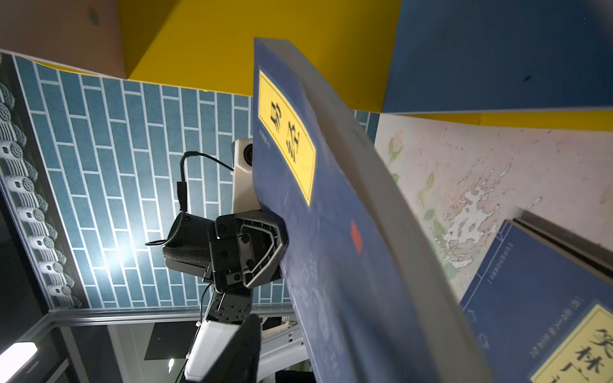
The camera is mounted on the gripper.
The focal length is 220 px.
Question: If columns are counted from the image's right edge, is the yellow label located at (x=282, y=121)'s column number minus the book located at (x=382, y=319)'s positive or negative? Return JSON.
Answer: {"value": "positive"}

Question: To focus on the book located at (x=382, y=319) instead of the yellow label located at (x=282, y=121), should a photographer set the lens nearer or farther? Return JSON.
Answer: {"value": "nearer"}

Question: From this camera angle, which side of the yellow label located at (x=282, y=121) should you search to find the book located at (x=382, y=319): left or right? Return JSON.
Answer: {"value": "right"}

